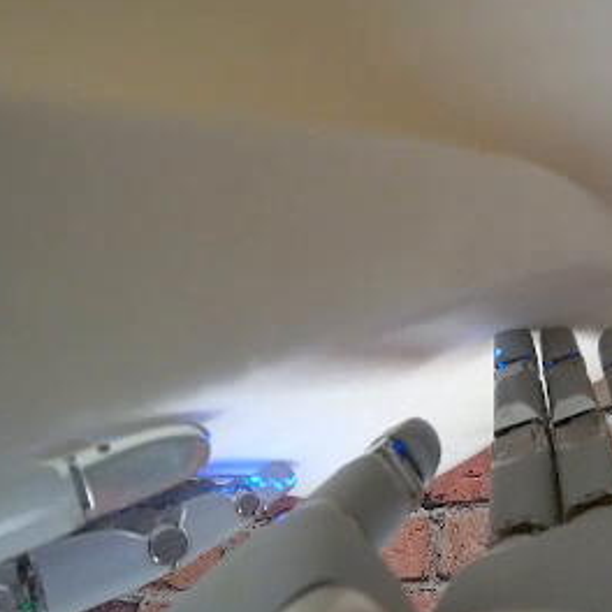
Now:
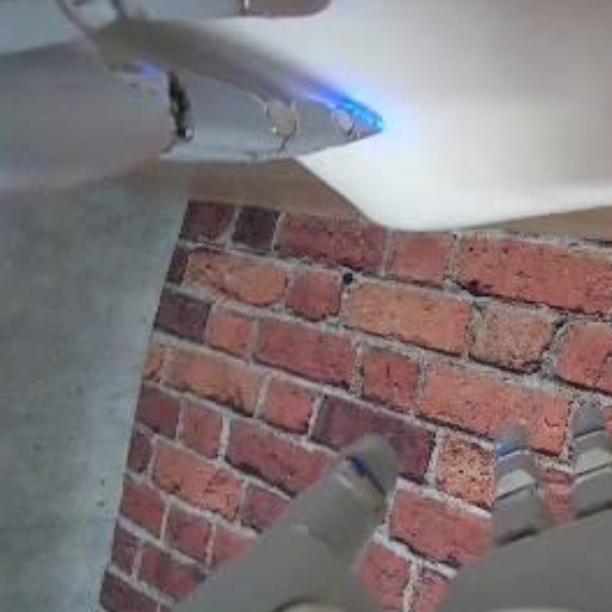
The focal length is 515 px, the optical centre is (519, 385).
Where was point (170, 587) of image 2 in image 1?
out of view
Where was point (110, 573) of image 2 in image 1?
out of view
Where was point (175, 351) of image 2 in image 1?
out of view
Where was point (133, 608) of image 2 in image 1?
out of view
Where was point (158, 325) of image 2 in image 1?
out of view
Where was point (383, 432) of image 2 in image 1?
out of view
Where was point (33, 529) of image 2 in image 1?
out of view
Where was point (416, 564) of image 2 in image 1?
out of view
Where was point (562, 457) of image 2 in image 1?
out of view
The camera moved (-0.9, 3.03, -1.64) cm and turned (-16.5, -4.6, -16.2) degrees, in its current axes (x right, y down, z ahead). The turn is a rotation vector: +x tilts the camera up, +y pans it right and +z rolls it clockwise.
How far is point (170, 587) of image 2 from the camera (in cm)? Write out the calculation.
Match in image 1: out of view, so can't triangulate
Depth by eye: about 74.3 cm
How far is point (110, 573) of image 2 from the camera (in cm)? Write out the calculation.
Match in image 1: out of view, so can't triangulate
Depth by eye: about 80.2 cm
